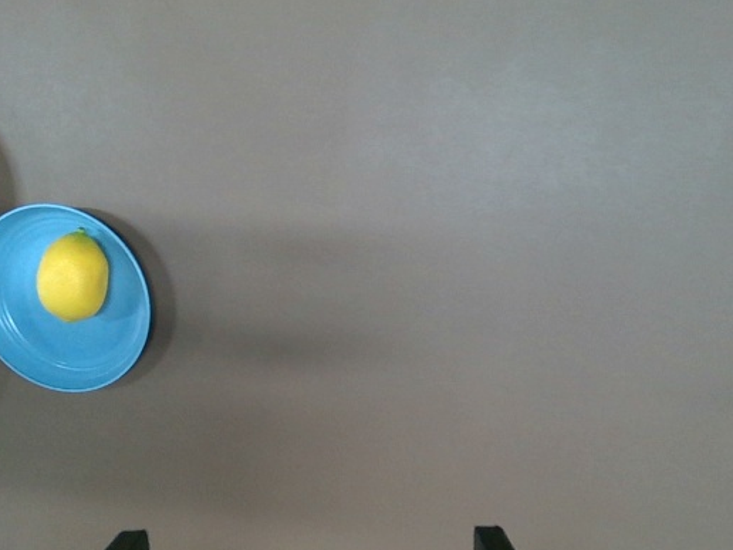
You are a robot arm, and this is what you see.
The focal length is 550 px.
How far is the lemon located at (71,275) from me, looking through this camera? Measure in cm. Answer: The camera is 51.6 centimetres from the lemon located at (71,275).
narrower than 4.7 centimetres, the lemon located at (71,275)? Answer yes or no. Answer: No.
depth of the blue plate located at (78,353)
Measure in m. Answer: About 0.591 metres from the camera.
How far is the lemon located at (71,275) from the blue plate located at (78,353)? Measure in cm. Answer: Somewhere around 11.1 centimetres.
